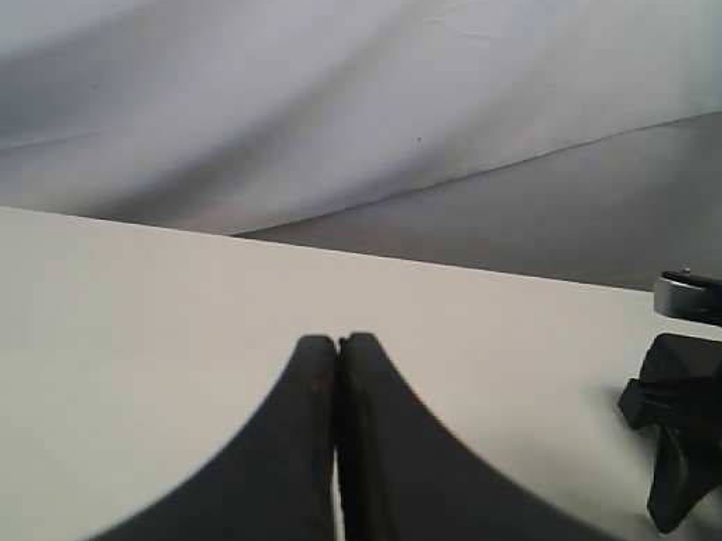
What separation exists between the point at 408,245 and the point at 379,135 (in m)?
0.177

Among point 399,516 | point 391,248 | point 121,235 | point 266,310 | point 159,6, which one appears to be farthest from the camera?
point 391,248

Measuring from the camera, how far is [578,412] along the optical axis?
0.532 metres

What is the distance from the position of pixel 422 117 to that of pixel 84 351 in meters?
0.572

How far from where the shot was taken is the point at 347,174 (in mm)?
941

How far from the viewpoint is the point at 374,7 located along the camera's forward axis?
846 millimetres

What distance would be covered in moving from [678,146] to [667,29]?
165mm

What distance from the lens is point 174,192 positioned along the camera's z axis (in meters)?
0.924

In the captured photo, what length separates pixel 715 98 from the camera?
933 mm

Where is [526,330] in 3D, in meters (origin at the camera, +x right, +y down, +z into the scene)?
(0.150, 0.054, 0.636)

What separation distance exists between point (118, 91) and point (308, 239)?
32.5 cm

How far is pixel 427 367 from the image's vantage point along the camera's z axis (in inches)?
21.67

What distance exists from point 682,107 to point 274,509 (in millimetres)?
1007

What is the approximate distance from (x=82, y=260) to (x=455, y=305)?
345 millimetres

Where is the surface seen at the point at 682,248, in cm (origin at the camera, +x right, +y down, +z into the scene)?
(47.7, -3.5, 104.8)

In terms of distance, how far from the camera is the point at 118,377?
0.472 metres

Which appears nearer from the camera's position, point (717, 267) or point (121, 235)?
point (121, 235)

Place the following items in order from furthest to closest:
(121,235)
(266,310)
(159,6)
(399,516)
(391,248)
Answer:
(391,248) → (159,6) → (121,235) → (266,310) → (399,516)

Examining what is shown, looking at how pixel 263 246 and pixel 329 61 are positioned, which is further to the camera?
pixel 329 61

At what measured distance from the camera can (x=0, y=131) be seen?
2.856 ft

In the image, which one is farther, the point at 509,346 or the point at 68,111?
the point at 68,111

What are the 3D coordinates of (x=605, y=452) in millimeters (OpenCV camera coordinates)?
(169, 125, 495)

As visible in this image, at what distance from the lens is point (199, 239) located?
68.7 centimetres
